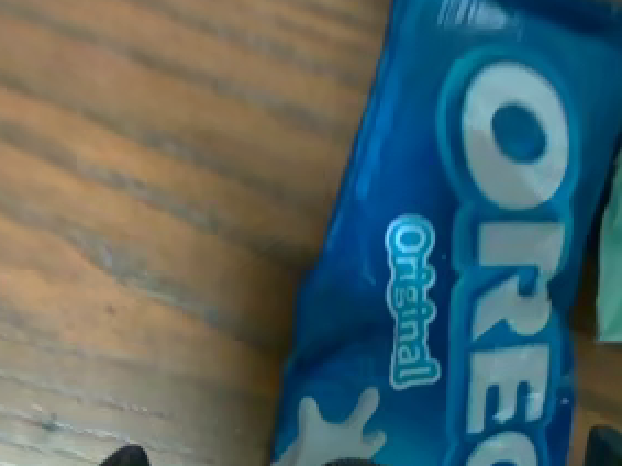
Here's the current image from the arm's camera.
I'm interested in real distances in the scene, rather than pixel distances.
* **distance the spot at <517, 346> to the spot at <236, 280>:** 6.1 cm
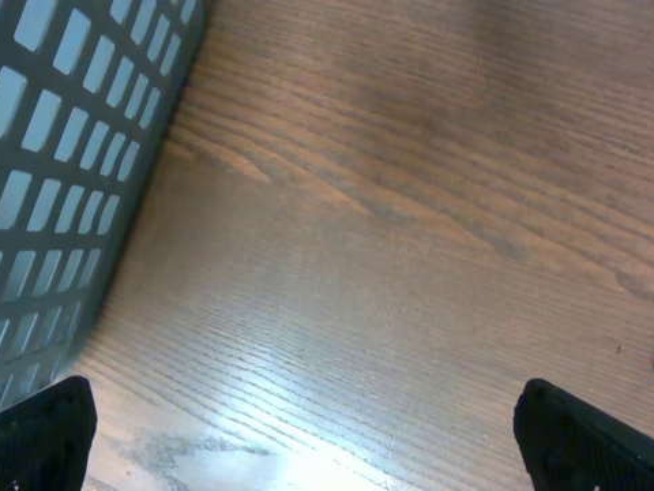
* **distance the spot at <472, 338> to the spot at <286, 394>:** 13.4 cm
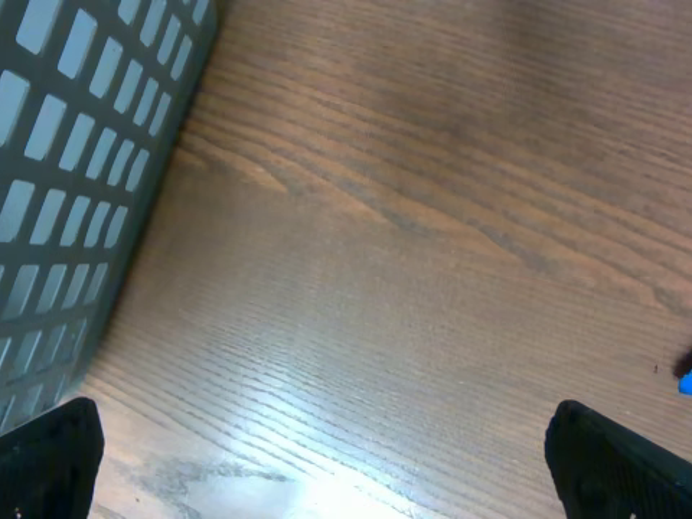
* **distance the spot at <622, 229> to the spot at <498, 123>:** 10.3 cm
